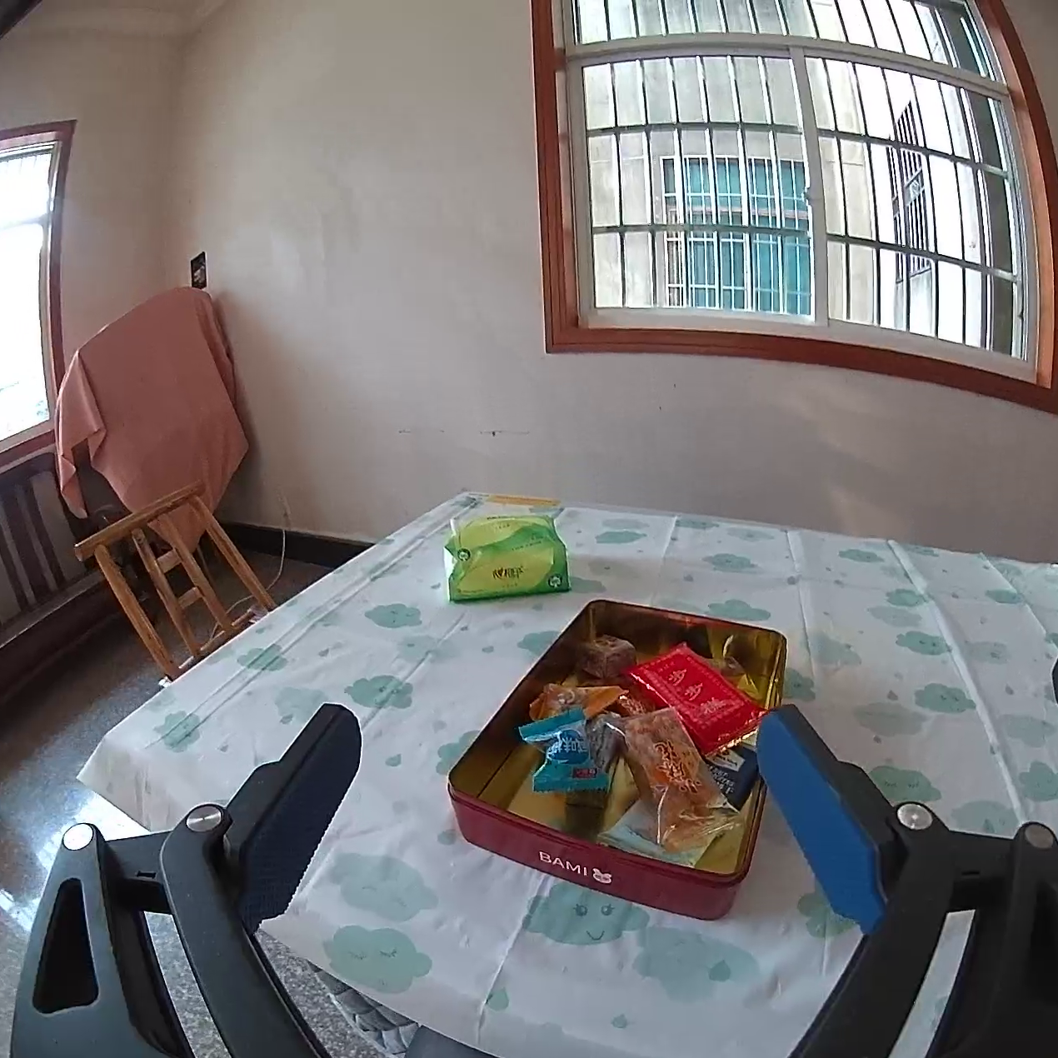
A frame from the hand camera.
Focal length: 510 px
Q: How wide should I open the fingers to get around the green tissue pack at (x=495, y=554)? (in m) Number only.
A: 0.131
Q: Measure how far the red packet at (x=717, y=716) and the green tissue pack at (x=495, y=554) are from each other. (in m) Number only.
A: 0.308
Q: What's the range from the camera to the wooden stool at (x=189, y=498)? (in m) Number only.
A: 1.019
